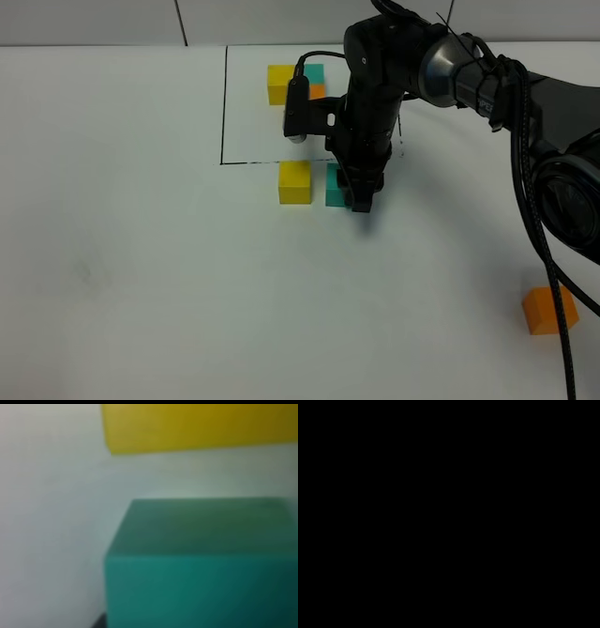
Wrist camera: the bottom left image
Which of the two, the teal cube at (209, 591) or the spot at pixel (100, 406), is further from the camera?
Of the teal cube at (209, 591) and the spot at pixel (100, 406), the more distant from the viewpoint is the spot at pixel (100, 406).
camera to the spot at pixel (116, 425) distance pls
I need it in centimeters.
Measured from the camera, the spot at pixel (116, 425) is 12 cm away.
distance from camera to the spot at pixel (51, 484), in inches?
In camera coordinates, the spot at pixel (51, 484) has a depth of 5 in.
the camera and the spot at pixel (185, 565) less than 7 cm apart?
no
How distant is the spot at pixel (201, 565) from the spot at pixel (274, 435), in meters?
Measured in 3D, the distance from the spot at pixel (274, 435) to the spot at pixel (201, 565) is 0.04 m.
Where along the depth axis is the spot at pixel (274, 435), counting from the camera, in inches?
Seen from the camera, the spot at pixel (274, 435) lies at a depth of 5 in.
